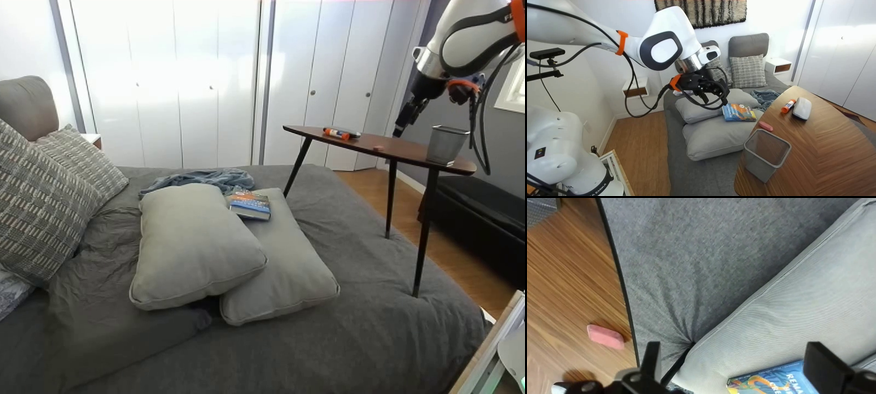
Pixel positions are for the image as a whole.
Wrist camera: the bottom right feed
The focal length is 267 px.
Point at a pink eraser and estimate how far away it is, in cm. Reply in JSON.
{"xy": [605, 337], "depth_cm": 34.1}
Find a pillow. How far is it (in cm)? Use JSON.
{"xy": [776, 335], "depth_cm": 63.4}
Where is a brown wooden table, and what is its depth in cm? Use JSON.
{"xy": [539, 295], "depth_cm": 34.9}
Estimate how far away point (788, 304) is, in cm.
59.4
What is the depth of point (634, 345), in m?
0.35
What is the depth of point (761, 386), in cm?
69.6
